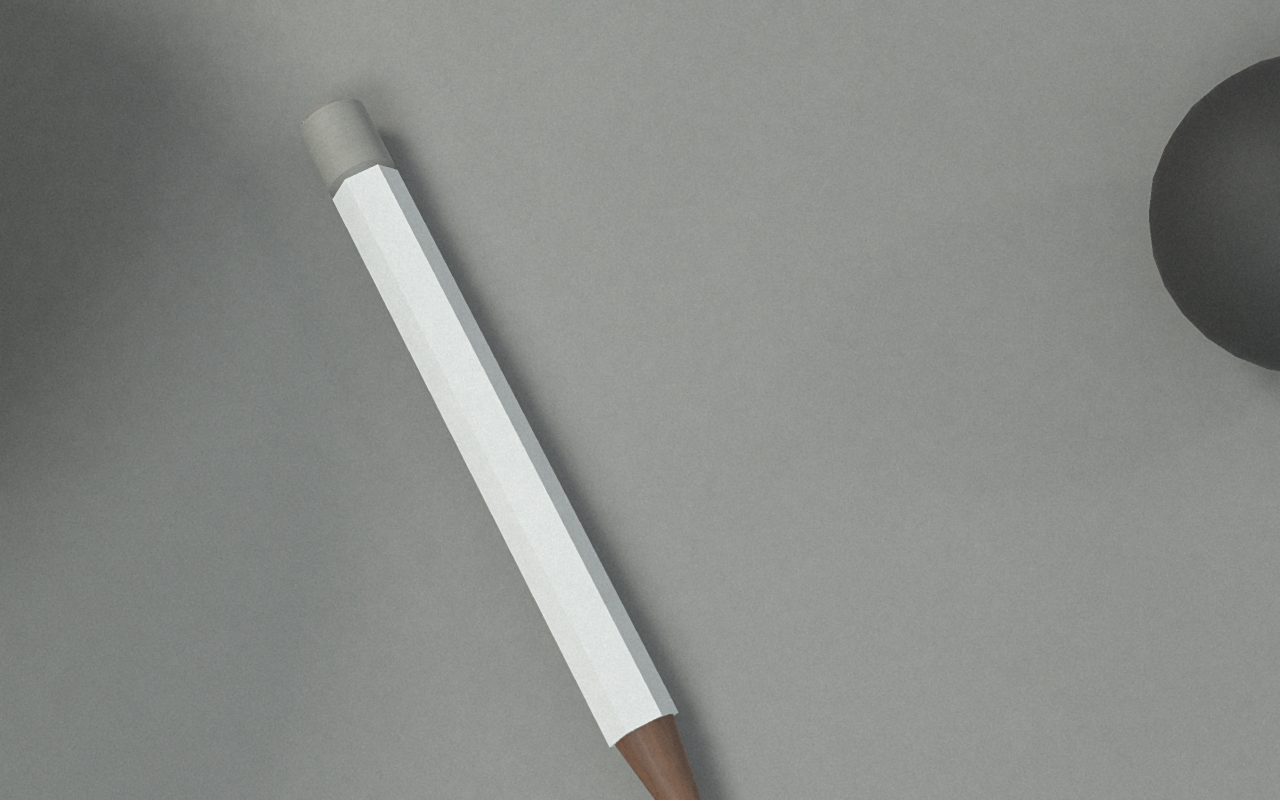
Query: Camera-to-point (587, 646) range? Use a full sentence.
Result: The estimated depth of point (587, 646) from the camera is 28.4 cm.
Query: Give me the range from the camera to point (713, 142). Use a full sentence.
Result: The picture puts point (713, 142) at a depth of 31.7 cm.
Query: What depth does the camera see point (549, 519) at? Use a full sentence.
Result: The distance from the camera to point (549, 519) is 28.9 cm.
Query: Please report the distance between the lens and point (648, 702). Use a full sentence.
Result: Point (648, 702) has a depth from the camera of 28.2 cm.
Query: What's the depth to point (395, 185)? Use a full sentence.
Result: The distance from the camera to point (395, 185) is 30.6 cm.
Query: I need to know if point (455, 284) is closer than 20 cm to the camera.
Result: No.
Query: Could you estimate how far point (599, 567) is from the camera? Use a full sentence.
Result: The distance between the lens and point (599, 567) is 29.1 cm.
